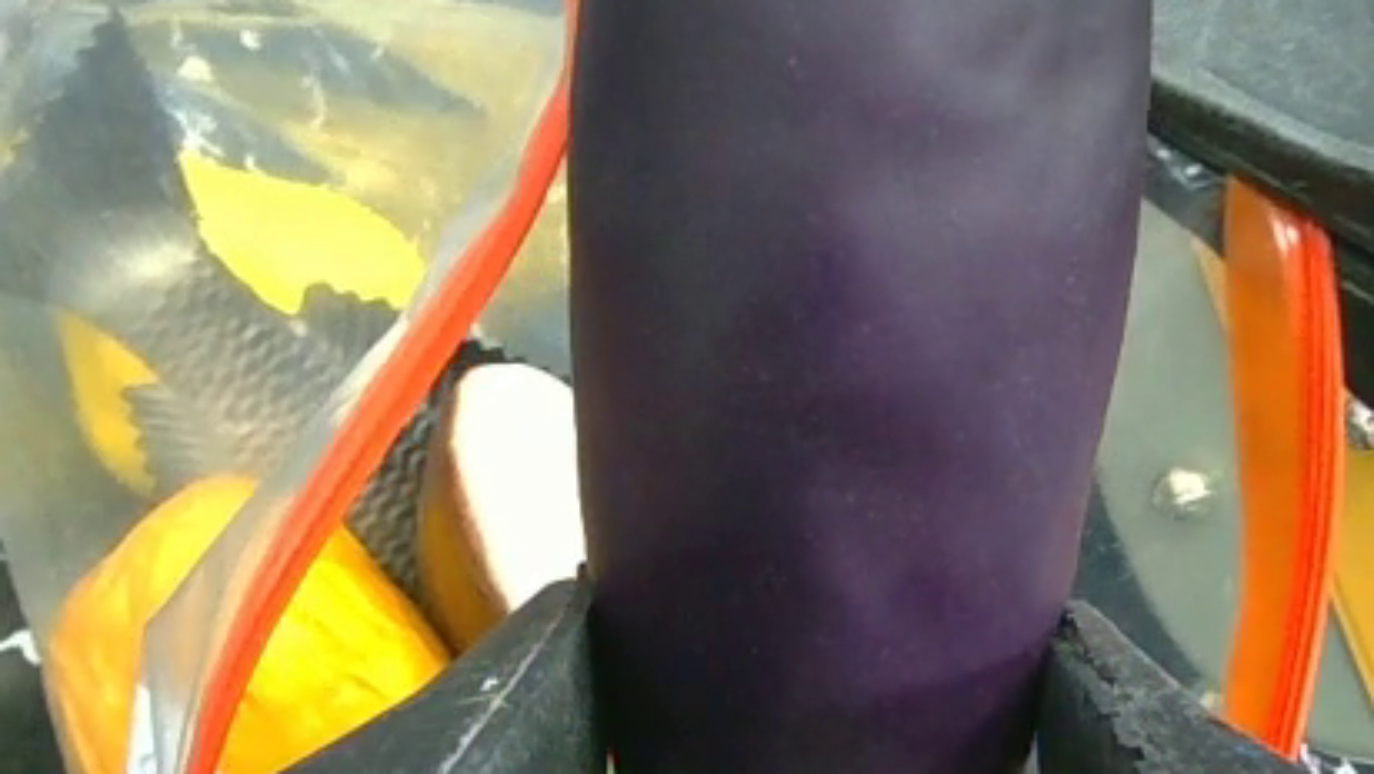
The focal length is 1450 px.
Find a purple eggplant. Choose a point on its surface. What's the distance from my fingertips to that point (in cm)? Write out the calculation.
Where the fingertips would meet: pixel (822, 640), depth: about 14.9 cm
Purple eggplant: pixel (862, 58), depth: about 10.0 cm
Forward = object depth - fingertip depth = 10.0 - 14.9 = -4.9 cm
Right of the fingertips: about 0.3 cm
Down from the fingertips: about -4.6 cm
Distance = sqrt(forward^2 + right^2 + down^2) = sqrt((-4.9)^2 + 0.3^2 + (-4.6)^2) = 6.7 cm
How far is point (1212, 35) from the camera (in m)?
0.153
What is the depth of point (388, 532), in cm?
31.3
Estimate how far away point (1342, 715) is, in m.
0.479
